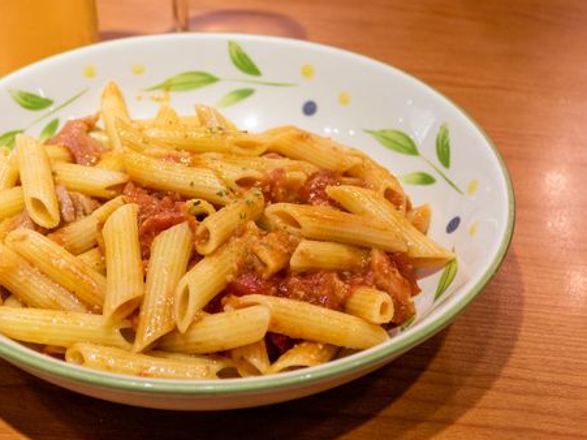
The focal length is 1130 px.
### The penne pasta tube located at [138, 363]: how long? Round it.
0.05 meters

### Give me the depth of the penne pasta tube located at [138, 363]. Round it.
0.37 meters

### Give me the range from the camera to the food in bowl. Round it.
0.40 meters

